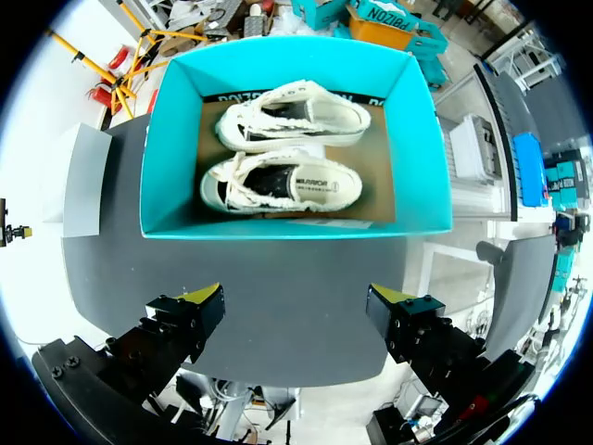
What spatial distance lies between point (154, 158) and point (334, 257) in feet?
1.105

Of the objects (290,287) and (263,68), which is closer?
(263,68)

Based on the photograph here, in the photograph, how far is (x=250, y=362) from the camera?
351 mm

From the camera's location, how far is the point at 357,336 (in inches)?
13.92

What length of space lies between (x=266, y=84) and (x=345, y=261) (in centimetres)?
36.0

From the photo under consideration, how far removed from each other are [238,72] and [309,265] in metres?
0.370

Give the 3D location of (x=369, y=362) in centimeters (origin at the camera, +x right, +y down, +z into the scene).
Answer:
(17.2, 34.1, 35.5)

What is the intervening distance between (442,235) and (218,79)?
1308 mm

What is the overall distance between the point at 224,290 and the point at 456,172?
57.45 inches

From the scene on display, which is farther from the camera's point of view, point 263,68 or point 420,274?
point 420,274

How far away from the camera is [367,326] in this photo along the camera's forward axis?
0.353 meters

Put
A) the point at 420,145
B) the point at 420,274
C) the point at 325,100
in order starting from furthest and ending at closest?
the point at 420,274
the point at 325,100
the point at 420,145

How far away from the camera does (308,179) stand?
30.5 centimetres

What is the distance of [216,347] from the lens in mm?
349

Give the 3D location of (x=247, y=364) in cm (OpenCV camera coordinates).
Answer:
(-11.4, 33.4, 35.1)

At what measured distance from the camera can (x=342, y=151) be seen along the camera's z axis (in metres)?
0.341

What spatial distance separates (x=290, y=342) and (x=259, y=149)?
38.3cm

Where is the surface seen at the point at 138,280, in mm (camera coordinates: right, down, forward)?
(-388, 149, 346)

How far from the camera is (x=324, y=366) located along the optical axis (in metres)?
0.354

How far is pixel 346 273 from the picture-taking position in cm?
35.1

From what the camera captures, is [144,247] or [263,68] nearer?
[263,68]

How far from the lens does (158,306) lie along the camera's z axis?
0.217ft

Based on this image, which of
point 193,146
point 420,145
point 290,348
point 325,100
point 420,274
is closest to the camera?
point 420,145
